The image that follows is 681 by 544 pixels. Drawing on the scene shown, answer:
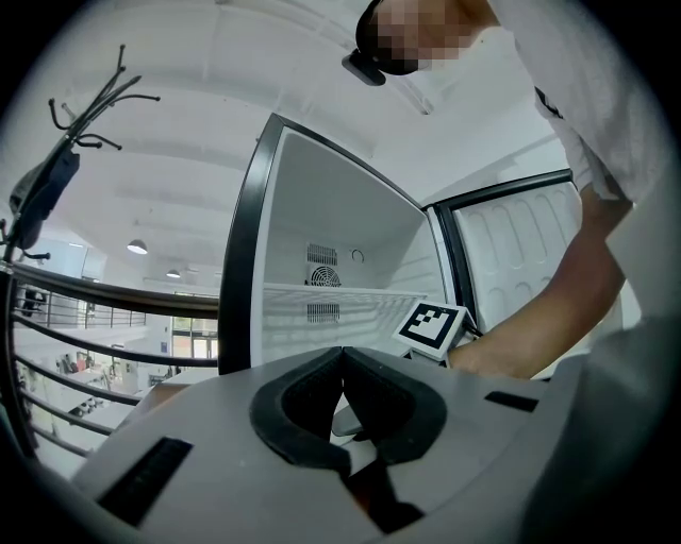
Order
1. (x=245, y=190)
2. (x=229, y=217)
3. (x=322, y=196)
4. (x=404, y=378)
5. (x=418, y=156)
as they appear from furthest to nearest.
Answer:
(x=229, y=217) → (x=418, y=156) → (x=322, y=196) → (x=245, y=190) → (x=404, y=378)

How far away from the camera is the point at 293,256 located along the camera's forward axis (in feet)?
1.250

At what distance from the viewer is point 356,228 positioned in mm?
432

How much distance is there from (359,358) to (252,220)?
0.135 meters

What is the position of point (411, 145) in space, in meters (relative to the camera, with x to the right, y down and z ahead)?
(1.143, -2.084, 2.139)

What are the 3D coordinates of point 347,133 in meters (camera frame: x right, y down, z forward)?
(0.096, -2.446, 2.343)

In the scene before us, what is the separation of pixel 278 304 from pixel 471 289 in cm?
43.4

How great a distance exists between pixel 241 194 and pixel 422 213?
433 mm

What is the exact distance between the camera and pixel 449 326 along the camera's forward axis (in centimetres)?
13.7

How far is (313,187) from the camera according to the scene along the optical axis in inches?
11.27

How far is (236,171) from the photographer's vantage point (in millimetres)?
2642

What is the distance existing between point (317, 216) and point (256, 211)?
0.815ft

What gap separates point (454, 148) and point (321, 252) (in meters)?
2.527

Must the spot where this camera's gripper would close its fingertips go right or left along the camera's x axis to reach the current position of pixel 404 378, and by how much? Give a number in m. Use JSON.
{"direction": "right", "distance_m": 0.021}

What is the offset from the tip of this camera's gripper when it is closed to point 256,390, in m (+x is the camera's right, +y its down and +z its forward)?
(-0.044, -0.002, -0.056)

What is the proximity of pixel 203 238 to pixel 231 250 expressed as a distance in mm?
4859

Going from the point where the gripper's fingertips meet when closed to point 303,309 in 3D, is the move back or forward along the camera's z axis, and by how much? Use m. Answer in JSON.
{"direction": "forward", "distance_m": 0.240}

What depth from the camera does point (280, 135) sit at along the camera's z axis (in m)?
0.172

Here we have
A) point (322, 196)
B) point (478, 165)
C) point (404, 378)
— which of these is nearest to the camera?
point (404, 378)

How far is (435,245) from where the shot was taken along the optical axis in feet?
1.279

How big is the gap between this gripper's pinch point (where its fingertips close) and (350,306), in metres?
0.324

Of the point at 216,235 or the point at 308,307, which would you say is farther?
the point at 216,235

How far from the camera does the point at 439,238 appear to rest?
38.3 centimetres

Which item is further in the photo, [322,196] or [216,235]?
[216,235]

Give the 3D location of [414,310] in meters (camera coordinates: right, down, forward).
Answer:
(0.087, 0.048, 0.181)

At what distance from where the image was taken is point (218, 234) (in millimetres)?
3634

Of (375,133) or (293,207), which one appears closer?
(293,207)
